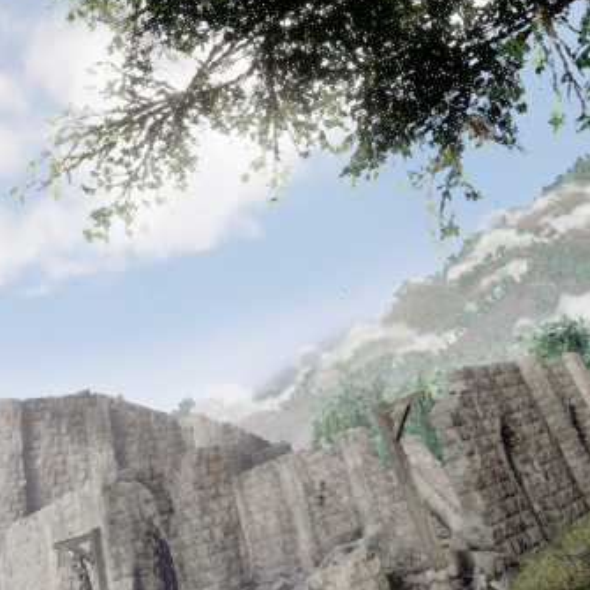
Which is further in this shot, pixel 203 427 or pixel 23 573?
pixel 203 427

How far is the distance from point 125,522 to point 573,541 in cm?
1407

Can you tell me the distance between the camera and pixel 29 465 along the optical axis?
29269 millimetres

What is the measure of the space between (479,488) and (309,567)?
1642cm

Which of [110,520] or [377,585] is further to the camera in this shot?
[110,520]

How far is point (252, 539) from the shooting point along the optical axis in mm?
36608

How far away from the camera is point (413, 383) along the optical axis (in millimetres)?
38674

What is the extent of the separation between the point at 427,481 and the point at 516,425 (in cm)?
701

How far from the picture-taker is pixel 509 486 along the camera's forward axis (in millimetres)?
20693

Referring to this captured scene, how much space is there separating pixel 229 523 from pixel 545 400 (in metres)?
14.2

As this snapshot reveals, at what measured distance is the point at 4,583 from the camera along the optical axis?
2645 centimetres

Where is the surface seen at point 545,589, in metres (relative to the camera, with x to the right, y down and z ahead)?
(5.53, 6.45, 14.84)

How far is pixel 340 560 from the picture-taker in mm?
14793

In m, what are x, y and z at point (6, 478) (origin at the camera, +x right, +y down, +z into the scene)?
(-14.21, 8.68, 27.98)

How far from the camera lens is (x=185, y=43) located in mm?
3831

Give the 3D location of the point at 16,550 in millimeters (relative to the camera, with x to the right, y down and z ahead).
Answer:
(-12537, 11082, 26154)

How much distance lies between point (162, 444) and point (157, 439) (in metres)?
0.46

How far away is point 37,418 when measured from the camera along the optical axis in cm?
3041

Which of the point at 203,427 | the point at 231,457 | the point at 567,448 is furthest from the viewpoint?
the point at 203,427

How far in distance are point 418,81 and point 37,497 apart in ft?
100

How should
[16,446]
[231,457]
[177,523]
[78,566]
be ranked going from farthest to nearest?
[231,457] > [16,446] > [78,566] > [177,523]

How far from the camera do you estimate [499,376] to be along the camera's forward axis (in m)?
24.1

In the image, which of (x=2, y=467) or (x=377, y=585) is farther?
(x=2, y=467)
